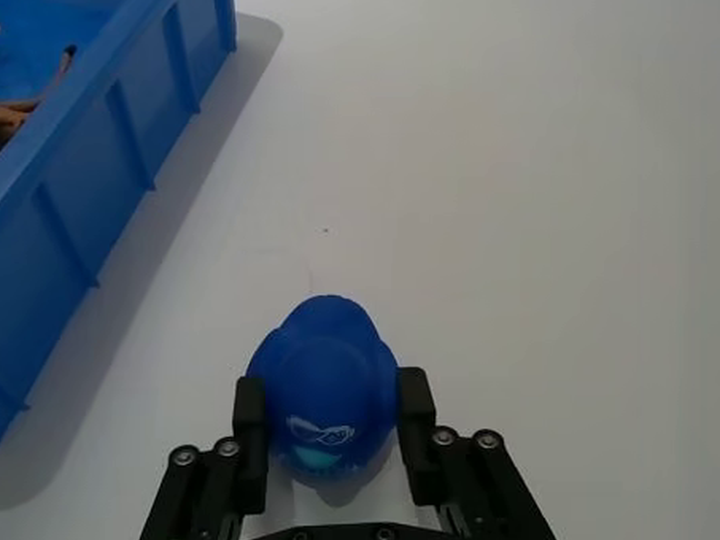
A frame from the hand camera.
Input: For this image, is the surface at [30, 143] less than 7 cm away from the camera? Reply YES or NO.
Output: NO.
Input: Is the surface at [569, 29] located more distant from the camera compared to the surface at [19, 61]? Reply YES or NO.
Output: YES.
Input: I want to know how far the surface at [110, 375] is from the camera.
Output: 19.6 cm.
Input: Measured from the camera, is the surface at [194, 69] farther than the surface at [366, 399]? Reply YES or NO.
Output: YES.
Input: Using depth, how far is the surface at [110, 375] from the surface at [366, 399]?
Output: 8.7 cm.
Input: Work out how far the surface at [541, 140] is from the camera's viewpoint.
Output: 27.0 cm.
